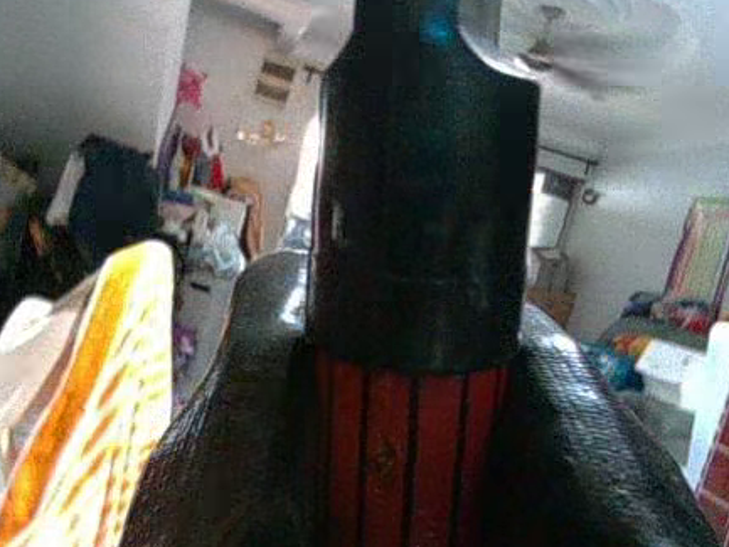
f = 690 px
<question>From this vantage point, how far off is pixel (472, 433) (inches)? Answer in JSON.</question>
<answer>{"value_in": 2.7}</answer>
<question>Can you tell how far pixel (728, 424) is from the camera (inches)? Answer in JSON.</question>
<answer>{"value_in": 27.5}</answer>
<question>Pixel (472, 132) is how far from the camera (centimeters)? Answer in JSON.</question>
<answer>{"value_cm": 6.2}</answer>
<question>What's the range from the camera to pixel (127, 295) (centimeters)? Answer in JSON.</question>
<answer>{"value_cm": 114.4}</answer>
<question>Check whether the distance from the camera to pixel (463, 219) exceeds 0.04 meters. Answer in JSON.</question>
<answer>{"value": true}</answer>
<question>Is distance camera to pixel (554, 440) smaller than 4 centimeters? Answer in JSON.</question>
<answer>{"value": false}</answer>
